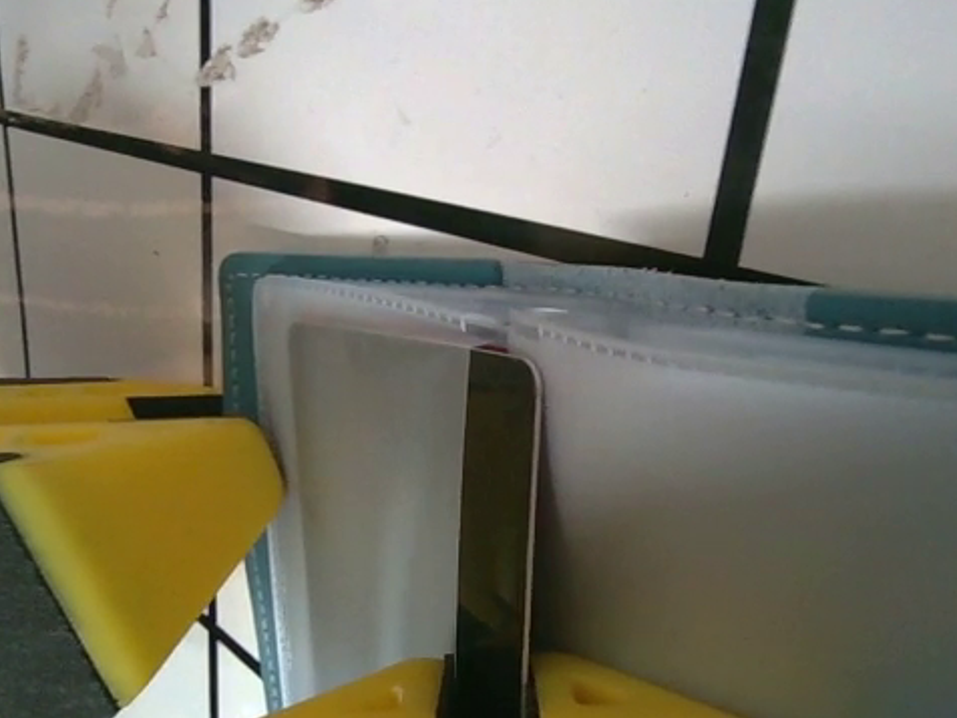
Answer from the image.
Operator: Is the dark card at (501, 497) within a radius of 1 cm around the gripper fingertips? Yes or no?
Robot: No.
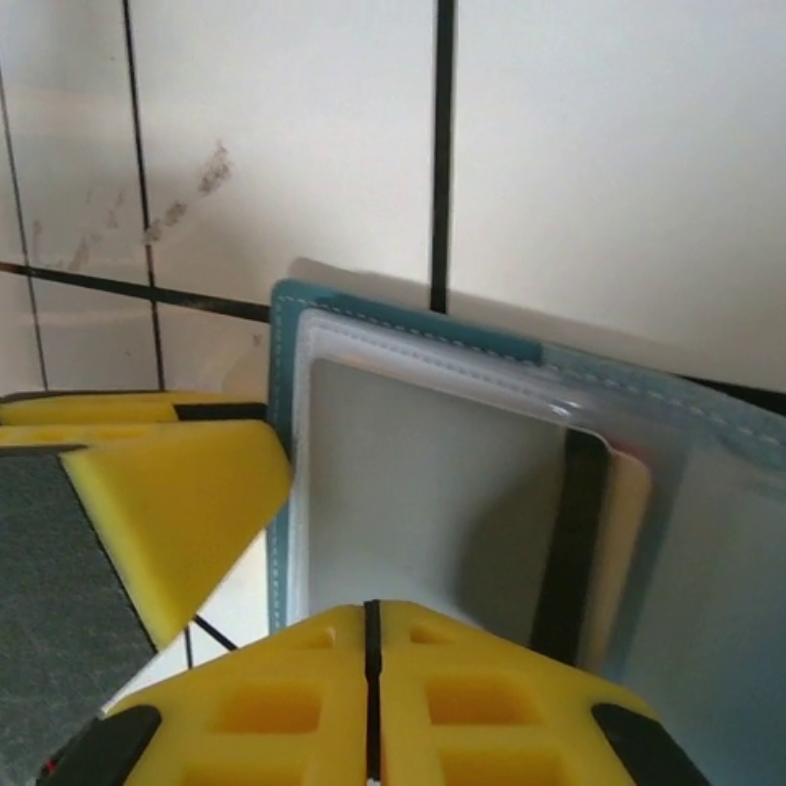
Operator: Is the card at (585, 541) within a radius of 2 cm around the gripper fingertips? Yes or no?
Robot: No.
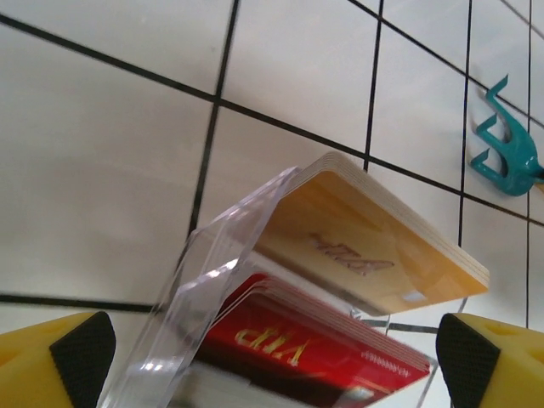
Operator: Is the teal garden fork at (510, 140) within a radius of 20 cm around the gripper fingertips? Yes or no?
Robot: No.
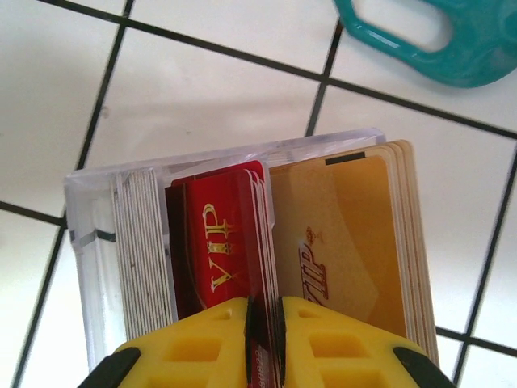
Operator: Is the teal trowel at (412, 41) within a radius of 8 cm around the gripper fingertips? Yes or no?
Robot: No.
